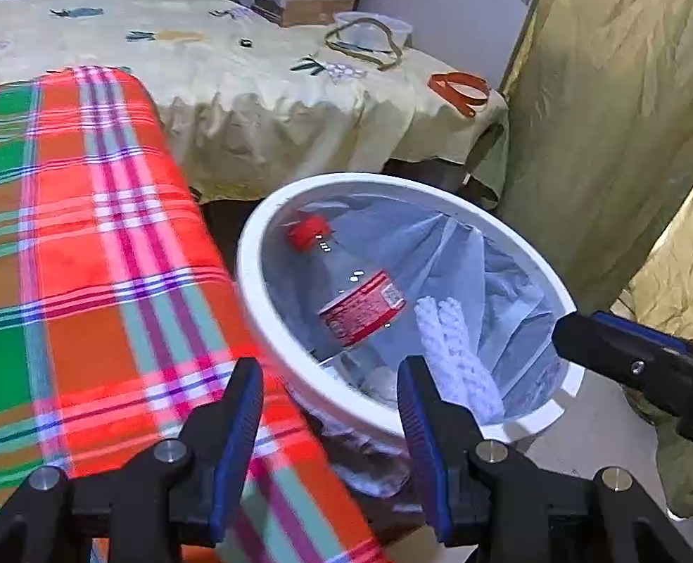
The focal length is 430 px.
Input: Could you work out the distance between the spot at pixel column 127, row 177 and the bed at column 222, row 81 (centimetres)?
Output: 43.2
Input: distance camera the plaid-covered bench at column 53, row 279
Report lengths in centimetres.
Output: 19.1
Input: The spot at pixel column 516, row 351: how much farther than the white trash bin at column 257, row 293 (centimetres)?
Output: 10.6
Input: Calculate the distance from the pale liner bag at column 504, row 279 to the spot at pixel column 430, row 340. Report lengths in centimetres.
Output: 11.9
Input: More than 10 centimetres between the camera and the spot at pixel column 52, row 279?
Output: Yes
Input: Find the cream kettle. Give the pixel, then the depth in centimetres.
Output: No cream kettle in view
